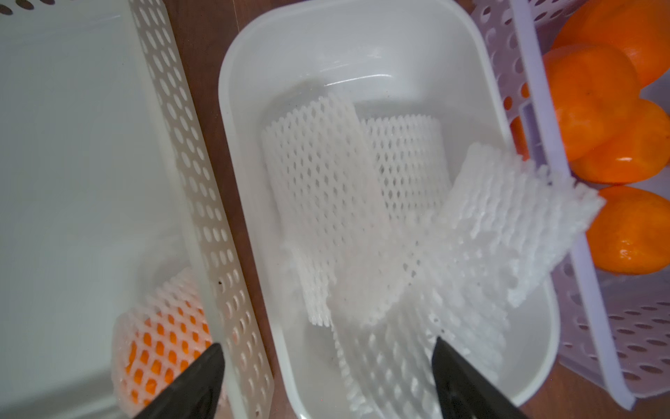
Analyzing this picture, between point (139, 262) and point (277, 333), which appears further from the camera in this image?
point (139, 262)

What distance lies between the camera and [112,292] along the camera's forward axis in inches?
7.22

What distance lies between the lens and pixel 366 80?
182 millimetres

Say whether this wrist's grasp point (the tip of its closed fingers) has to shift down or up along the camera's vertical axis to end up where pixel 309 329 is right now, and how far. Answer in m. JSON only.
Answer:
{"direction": "down", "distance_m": 0.023}

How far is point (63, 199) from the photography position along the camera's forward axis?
186 millimetres

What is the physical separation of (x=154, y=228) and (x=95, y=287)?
6.1cm

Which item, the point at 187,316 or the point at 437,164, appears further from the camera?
the point at 437,164

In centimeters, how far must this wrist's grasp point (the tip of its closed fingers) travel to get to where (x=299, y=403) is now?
5.3

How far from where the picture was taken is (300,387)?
0.423 feet

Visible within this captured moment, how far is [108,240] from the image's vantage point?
18.6cm

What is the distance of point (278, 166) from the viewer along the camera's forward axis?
165 millimetres

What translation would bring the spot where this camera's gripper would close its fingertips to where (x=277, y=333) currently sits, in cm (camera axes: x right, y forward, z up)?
(-2.8, 3.2, -0.9)

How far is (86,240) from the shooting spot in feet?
0.606

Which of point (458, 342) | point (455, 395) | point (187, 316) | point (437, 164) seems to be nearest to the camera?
point (455, 395)

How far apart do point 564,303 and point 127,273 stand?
31.0 centimetres

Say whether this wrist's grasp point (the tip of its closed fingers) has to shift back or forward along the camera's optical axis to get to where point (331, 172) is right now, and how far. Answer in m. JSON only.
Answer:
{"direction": "forward", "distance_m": 0.065}

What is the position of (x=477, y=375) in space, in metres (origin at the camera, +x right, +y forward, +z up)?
(0.046, 0.073, -0.046)

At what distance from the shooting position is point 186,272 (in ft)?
0.552

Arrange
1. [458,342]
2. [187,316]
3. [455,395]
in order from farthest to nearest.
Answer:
1. [187,316]
2. [458,342]
3. [455,395]

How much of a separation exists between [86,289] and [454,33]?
0.315 meters

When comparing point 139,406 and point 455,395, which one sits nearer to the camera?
point 455,395

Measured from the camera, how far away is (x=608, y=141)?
17.0cm

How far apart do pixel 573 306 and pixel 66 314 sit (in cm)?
35.5

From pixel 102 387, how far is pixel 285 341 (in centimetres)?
17.0

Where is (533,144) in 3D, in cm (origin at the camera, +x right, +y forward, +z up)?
(12.3, 14.1, 4.1)

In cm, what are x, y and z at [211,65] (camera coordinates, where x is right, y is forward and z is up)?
(-10.2, 20.2, 12.2)

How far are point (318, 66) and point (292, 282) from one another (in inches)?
5.79
